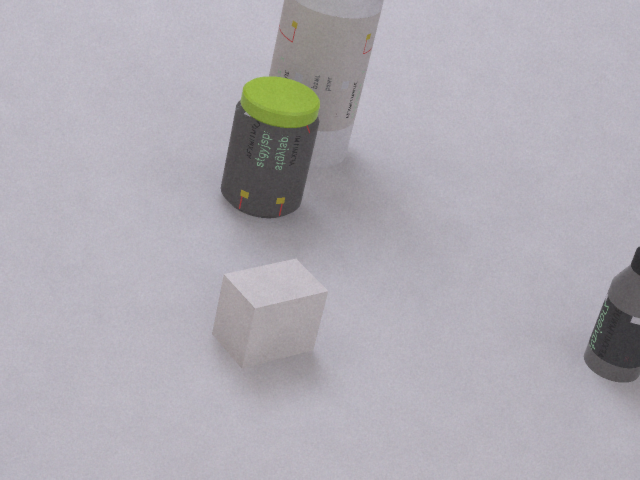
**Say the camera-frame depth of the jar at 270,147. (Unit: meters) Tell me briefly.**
Maybe 1.175 metres.

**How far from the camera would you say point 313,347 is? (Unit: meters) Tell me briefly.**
1.074 metres.

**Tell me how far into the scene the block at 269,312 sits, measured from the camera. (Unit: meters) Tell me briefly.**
That's 1.021 metres.

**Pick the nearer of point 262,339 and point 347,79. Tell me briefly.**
Point 262,339 is the nearer one.

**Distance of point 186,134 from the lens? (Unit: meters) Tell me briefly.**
Somewhere near 1.316 metres.

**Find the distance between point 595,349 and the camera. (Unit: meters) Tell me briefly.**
The camera is 1.121 metres from point 595,349.

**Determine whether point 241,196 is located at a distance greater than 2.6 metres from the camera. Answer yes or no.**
no

